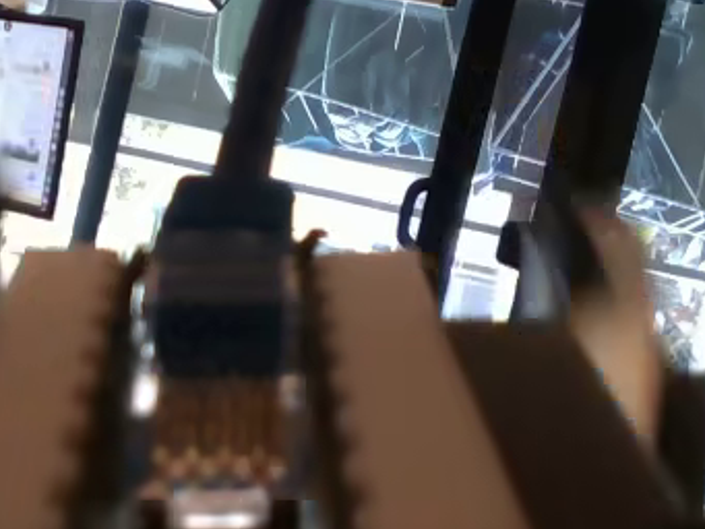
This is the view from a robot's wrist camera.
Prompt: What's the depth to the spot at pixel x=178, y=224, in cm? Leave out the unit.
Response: 13.1

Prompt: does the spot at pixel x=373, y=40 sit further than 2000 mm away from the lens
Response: yes

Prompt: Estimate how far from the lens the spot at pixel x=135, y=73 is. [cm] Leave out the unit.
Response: 280.2

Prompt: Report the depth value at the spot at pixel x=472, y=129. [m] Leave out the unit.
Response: 2.737

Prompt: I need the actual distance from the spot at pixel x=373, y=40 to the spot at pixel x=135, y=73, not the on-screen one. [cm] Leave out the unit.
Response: 54.2

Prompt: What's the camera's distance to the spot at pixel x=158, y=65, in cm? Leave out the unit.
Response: 280.4

